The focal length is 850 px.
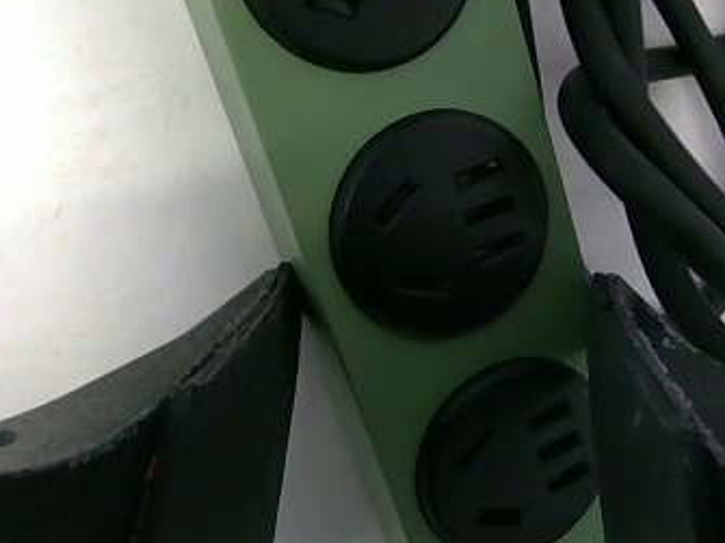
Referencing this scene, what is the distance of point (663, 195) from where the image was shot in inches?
5.17

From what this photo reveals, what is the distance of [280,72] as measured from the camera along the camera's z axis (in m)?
0.12

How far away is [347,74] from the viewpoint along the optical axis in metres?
0.12

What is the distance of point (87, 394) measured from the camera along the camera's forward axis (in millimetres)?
96

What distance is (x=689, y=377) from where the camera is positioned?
9.4cm

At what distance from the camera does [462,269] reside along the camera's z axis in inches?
5.27

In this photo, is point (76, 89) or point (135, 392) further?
point (76, 89)

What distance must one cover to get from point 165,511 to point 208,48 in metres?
0.08

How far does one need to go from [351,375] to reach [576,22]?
0.07m

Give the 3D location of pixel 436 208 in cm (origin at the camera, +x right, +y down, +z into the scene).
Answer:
(1.1, -1.0, 13.0)

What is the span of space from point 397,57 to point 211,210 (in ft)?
0.16

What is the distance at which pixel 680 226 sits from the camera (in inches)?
5.18

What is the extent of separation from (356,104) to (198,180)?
0.04 m

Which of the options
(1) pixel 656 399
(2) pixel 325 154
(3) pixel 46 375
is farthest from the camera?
(3) pixel 46 375

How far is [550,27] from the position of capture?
0.16 metres

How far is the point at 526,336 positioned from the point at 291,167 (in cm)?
4.9

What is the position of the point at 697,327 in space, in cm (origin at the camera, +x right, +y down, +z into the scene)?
(5.9, 1.0, 14.5)

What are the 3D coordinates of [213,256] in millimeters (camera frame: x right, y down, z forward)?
(-26, -3, 155)

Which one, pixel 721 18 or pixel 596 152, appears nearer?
pixel 596 152

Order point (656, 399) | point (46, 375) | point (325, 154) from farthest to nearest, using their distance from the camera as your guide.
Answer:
point (46, 375)
point (325, 154)
point (656, 399)

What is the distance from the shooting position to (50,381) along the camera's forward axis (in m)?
0.15

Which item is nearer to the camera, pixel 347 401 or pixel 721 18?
pixel 347 401

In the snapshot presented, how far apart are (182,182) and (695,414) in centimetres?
9.7
